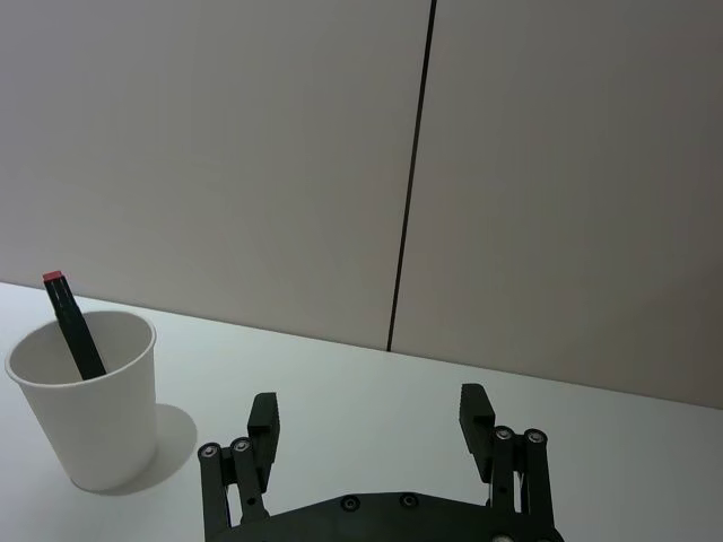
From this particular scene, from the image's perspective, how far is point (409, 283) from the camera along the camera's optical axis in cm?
52.6

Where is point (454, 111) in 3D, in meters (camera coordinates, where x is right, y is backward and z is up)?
(0.090, -0.439, 0.159)

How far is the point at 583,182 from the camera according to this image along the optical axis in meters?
0.45

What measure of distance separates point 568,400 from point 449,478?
0.650ft

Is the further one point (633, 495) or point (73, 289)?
point (73, 289)

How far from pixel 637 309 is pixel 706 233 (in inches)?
4.03

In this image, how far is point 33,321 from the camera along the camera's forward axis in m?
0.55

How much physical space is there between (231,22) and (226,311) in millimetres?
340

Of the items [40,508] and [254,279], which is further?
[254,279]

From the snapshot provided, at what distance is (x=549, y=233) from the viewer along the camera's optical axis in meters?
0.47

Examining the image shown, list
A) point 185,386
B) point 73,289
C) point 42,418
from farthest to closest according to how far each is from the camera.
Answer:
point 73,289
point 185,386
point 42,418

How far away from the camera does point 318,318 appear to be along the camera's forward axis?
0.57 m

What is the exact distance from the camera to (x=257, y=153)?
0.49m

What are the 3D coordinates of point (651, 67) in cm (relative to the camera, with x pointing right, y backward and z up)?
(25.9, -39.5, 18.4)

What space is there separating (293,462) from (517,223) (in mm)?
330

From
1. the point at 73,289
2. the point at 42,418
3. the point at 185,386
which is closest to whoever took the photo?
the point at 42,418

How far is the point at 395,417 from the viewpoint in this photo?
46.8 cm

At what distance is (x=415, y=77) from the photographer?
1.416 feet

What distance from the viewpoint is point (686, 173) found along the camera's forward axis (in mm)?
425

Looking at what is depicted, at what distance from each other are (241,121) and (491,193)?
0.917 ft

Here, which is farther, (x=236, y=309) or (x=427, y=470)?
(x=236, y=309)

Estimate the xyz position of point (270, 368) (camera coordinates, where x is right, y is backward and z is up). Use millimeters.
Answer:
(-108, -517, -114)

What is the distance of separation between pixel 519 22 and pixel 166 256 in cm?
47.8
